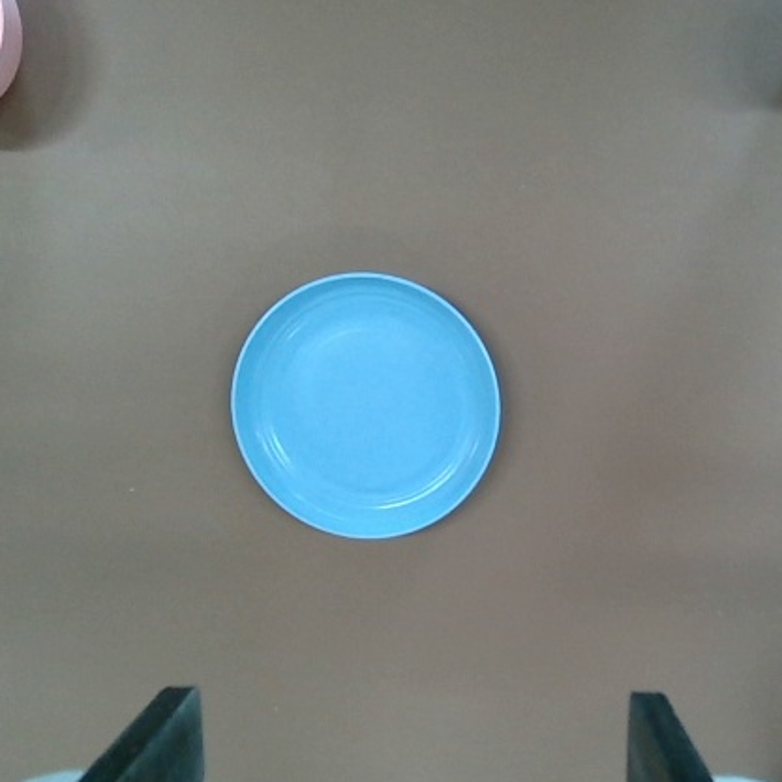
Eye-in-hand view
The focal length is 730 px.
width of the blue plate, in cm?

20.3 cm

